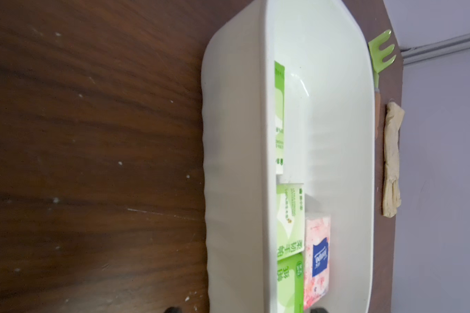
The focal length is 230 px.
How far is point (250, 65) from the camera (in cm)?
10.7
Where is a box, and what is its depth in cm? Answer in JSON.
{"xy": [290, 212], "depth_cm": 17.4}
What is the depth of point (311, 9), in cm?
15.7
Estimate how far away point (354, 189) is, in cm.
22.6
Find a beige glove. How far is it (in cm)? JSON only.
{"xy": [394, 112], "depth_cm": 55.0}
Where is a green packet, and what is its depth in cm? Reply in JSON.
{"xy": [290, 267], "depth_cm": 17.8}
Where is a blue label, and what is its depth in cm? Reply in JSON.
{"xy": [320, 249], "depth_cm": 21.3}
